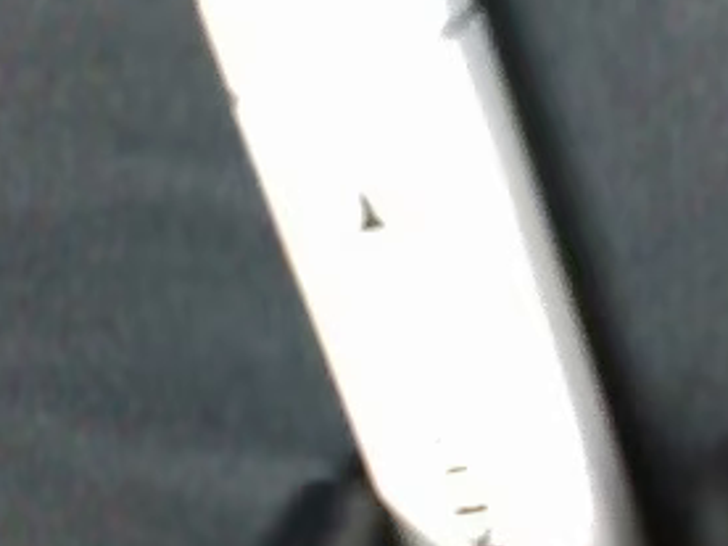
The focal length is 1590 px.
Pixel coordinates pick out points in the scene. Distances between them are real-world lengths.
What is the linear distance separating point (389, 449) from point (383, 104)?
2.4 centimetres

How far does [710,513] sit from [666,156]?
26mm

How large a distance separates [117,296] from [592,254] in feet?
0.12

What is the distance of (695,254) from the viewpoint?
0.12m

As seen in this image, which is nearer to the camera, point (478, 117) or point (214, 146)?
point (478, 117)

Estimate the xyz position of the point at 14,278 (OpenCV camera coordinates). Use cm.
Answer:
(-2.6, 0.0, 12.4)

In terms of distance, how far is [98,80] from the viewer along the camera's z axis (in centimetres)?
11.8

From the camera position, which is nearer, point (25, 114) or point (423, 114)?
point (423, 114)

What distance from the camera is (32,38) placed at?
0.12 m

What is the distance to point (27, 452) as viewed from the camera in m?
0.13

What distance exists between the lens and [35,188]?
0.12 metres

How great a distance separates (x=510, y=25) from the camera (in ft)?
0.37

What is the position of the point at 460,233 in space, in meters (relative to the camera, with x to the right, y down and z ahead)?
(0.006, -0.002, 0.100)

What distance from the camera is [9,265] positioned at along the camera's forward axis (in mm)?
123

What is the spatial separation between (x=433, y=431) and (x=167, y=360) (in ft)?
0.09

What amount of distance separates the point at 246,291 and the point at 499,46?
0.090 feet

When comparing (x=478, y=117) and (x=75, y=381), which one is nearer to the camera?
(x=478, y=117)

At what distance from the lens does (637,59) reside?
0.11 meters

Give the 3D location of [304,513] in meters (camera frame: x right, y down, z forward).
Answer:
(-0.004, 0.017, 0.115)

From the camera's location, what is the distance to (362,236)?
10.1cm
